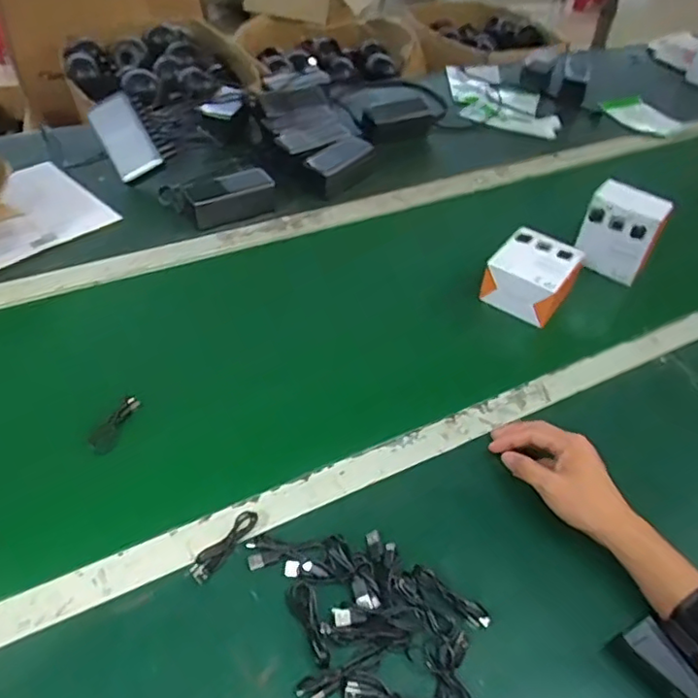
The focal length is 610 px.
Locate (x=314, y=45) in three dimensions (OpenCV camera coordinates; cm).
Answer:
(-12.3, -108.7, 220.9)

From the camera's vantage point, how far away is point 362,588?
0.53 meters

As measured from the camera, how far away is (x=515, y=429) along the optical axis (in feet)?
2.06

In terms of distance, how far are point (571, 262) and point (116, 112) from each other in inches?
28.25

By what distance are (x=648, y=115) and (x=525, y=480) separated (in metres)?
1.12

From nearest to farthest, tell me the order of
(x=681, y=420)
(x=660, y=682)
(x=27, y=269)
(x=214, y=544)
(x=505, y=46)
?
(x=660, y=682) < (x=214, y=544) < (x=681, y=420) < (x=27, y=269) < (x=505, y=46)

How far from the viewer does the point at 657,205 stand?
0.81 metres

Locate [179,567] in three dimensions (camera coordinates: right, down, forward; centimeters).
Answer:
(-15.0, 19.4, 54.2)

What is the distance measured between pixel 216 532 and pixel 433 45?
2.08 m

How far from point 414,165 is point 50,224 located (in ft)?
2.15

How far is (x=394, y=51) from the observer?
243.9 centimetres

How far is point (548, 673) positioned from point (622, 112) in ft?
3.76

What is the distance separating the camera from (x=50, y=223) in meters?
0.88

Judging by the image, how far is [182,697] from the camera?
0.48 meters

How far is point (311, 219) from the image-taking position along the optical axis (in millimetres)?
957

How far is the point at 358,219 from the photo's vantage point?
955mm

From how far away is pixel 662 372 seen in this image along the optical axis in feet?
2.32

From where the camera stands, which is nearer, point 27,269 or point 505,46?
point 27,269

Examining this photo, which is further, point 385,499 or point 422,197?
point 422,197

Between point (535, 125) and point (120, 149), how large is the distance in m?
0.77

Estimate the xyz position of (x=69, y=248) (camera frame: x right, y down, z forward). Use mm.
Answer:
(-397, -143, 885)

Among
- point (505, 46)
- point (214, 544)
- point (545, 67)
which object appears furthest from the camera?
point (505, 46)

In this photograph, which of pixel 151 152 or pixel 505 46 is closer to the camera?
pixel 151 152
